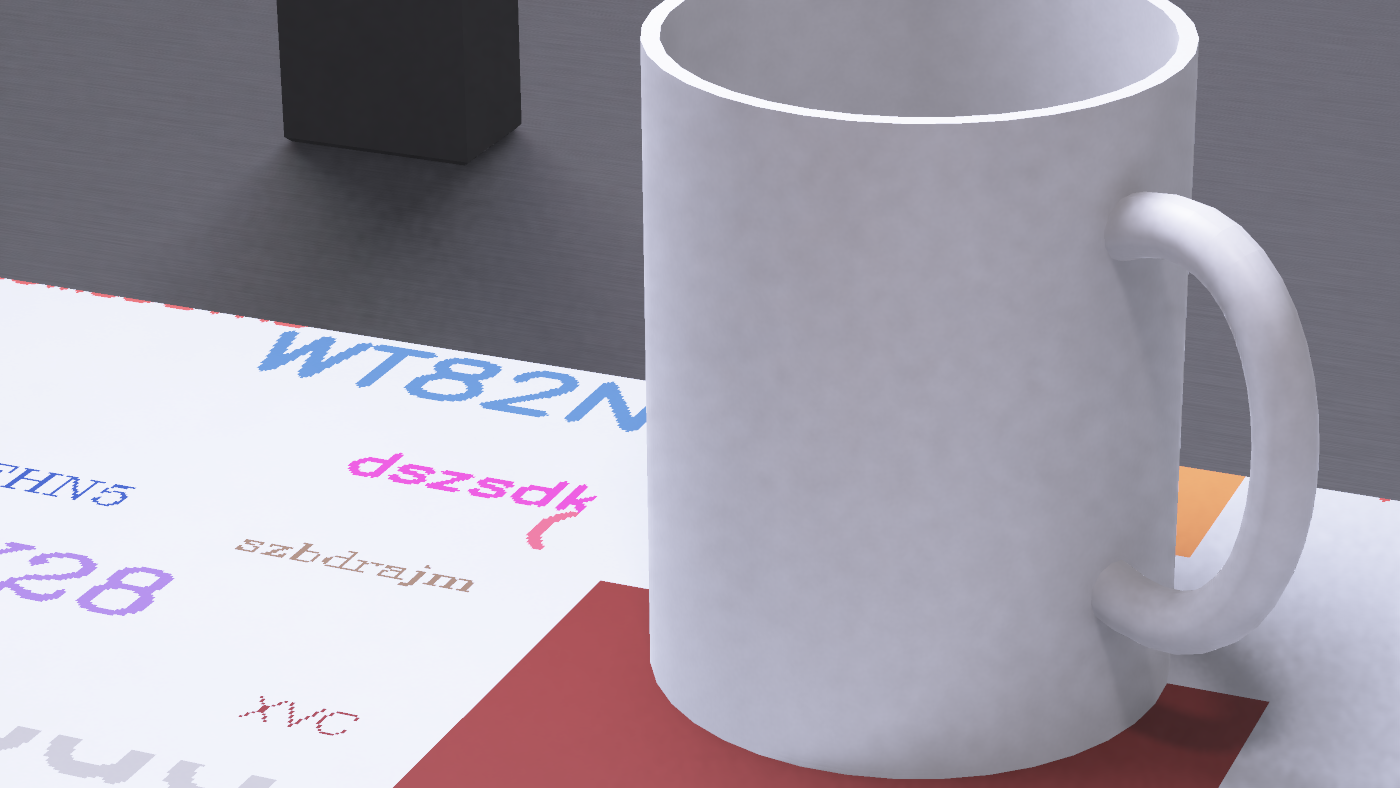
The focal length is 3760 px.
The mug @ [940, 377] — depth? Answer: about 0.57 m
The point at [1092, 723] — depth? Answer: about 0.60 m
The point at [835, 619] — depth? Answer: about 0.58 m
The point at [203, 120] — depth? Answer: about 2.75 m
